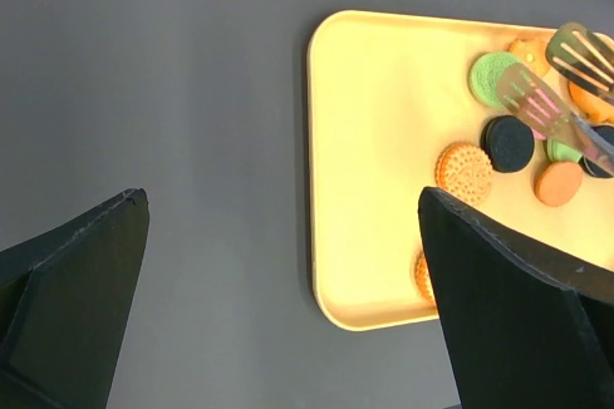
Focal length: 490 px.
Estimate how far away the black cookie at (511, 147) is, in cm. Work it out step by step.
Real span ~ 4.6 cm
Edges: (494, 118), (523, 168)
Span in pixels = sqrt((523 - 494)**2 + (168 - 118)**2) = 58 px
Distance = focal length * real span / span in pixels = 490 * 4.6 / 58 = 38.9 cm
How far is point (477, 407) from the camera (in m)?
0.102
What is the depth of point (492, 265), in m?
0.094
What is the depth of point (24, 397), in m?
0.081
